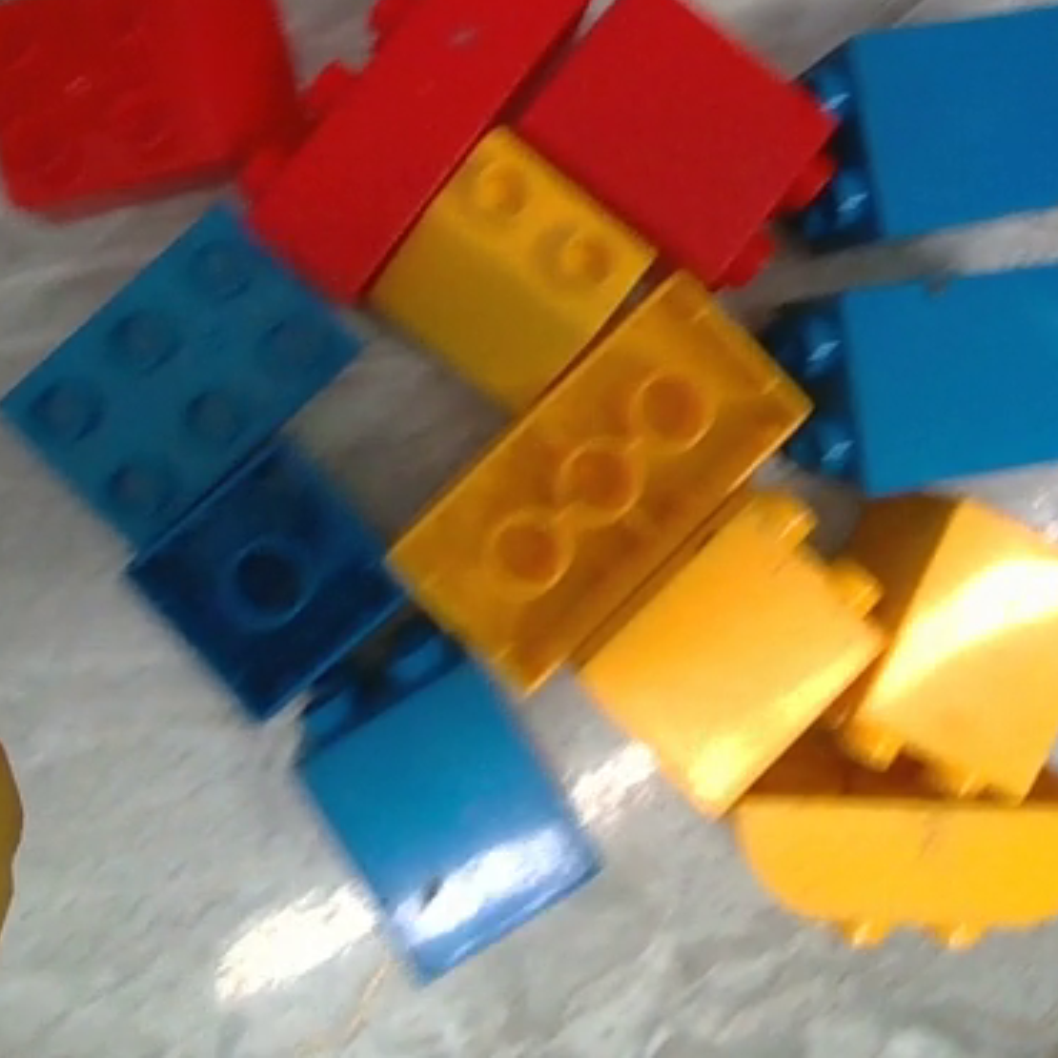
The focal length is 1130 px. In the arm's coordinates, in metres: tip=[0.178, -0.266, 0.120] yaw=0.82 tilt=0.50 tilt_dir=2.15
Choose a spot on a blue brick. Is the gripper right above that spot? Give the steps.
Blue brick: at (430, 787)
Where the gripper would land: (484, 620)
Error right in the image ≈ -0.009 m
Error up in the image ≈ -0.023 m
Image right, in the arm's axes = (cos(yaw), sin(yaw)) = (cos(0.82), sin(0.82)) = (0.682, 0.731)
Image up, in the arm's axes = (-sin(yaw), cos(yaw)) = (-0.731, 0.682)
Move = error right × image right + error up × image up = -0.009 × (0.682, 0.731) + (-0.023) × (-0.731, 0.682) = (0.011, -0.022) m
Goal = tip + move = (0.178, -0.266) + (0.011, -0.022) = (0.189, -0.288) m
Length of the move = √(0.011² + (-0.022)²) = 0.025 m
Lined up (within 0.02 m)? 0.025 ≥ 0.02, so no
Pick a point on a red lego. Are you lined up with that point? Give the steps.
Red lego: at (679, 130)
Where the gripper would land: (484, 620)
Error right in the image ≈ 0.028 m
Error up in the image ≈ 0.074 m
Image right, in the arm's axes = (cos(yaw), sin(yaw)) = (cos(0.82), sin(0.82)) = (0.682, 0.731)
Image up, in the arm's axes = (-sin(yaw), cos(yaw)) = (-0.731, 0.682)
Move = error right × image right + error up × image up = 0.028 × (0.682, 0.731) + 0.074 × (-0.731, 0.682) = (-0.035, 0.071) m
Goal = tip + move = (0.178, -0.266) + (-0.035, 0.071) = (0.143, -0.195) m
Length of the move = √((-0.035)² + 0.071²) = 0.079 m
Lined up (within 0.02 m)? 0.079 ≥ 0.02, so no
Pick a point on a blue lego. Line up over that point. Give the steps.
Blue lego: at (215, 344)
Where the gripper would land: (484, 620)
Error right in the image ≈ -0.041 m
Error up in the image ≈ 0.042 m
Image right, in the arm's axes = (cos(yaw), sin(yaw)) = (cos(0.82), sin(0.82)) = (0.682, 0.731)
Image up, in the arm's axes = (-sin(yaw), cos(yaw)) = (-0.731, 0.682)
Move = error right × image right + error up × image up = -0.041 × (0.682, 0.731) + 0.042 × (-0.731, 0.682) = (-0.059, -0.001) m
Goal = tip + move = (0.178, -0.266) + (-0.059, -0.001) = (0.119, -0.267) m
Length of the move = √((-0.059)² + (-0.001)²) = 0.059 m
Lined up before moving (within 0.02 m)? 0.059 ≥ 0.02, so no
